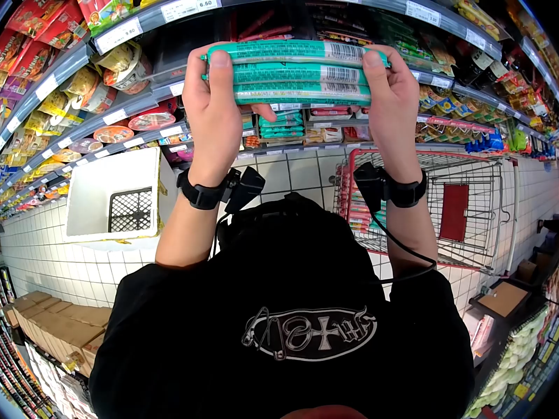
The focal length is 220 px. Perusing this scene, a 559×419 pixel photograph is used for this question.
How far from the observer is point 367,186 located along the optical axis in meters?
0.26

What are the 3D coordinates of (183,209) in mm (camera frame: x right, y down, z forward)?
(-122, 0, 257)

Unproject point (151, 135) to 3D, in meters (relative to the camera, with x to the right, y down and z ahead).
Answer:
(-0.543, -0.320, 0.766)

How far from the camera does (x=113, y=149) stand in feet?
2.55

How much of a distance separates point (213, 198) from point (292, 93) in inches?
5.85

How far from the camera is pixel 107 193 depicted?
1137 mm

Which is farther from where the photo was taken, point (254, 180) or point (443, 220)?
point (443, 220)

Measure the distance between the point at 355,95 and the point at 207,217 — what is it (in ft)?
0.75

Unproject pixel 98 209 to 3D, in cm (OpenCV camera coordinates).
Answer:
(-124.9, -0.1, 111.4)

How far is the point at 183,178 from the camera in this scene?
0.24 m

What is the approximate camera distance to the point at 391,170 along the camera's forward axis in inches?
9.23

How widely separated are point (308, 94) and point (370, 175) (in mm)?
124

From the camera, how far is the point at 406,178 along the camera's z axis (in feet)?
0.72

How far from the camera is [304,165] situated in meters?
1.46

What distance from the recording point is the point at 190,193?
23.3cm

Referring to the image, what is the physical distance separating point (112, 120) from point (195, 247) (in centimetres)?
59.5

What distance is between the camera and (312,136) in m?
1.25

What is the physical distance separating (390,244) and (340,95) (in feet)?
0.83

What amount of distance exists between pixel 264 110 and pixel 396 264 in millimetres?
317
